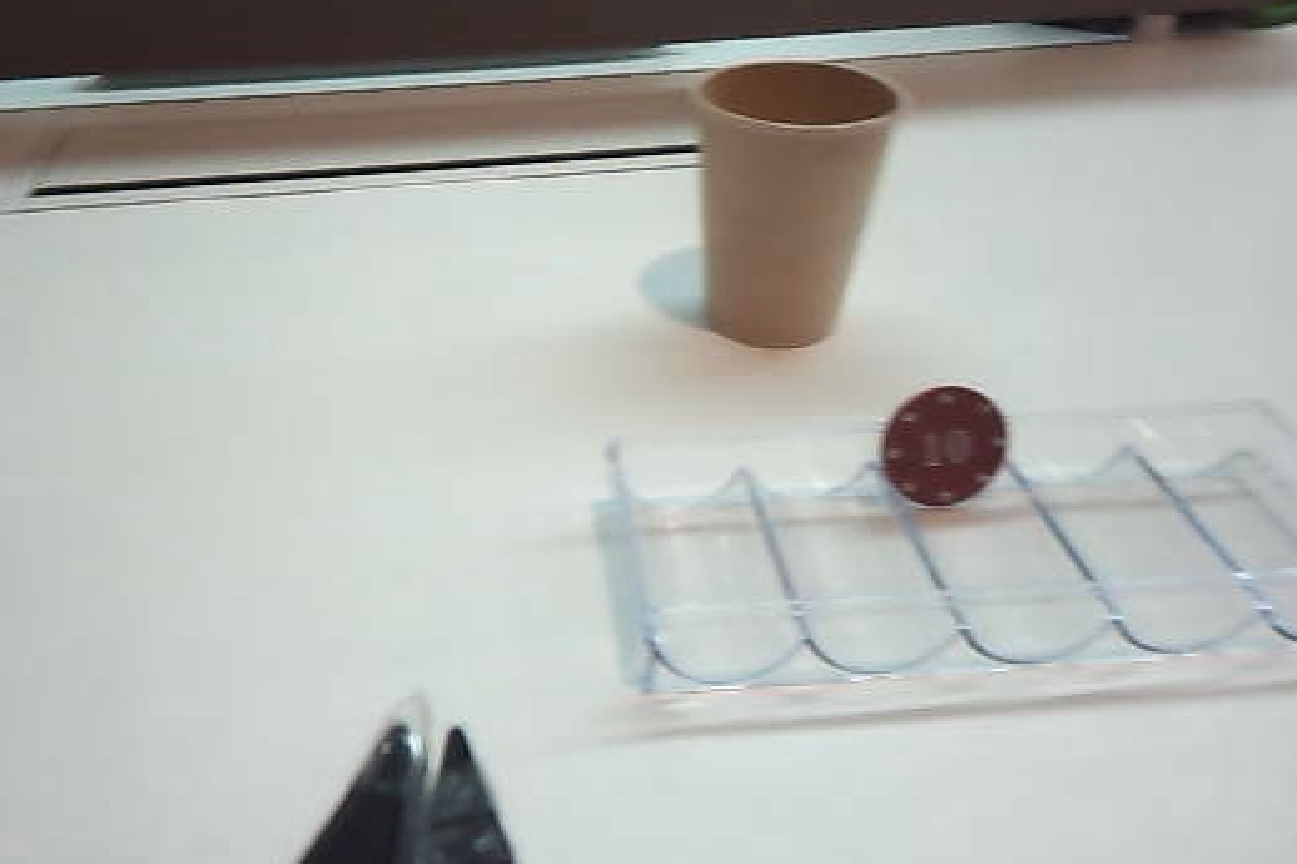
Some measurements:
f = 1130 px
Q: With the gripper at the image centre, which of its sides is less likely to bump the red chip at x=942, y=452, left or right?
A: left
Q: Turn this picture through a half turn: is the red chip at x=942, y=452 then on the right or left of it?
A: left
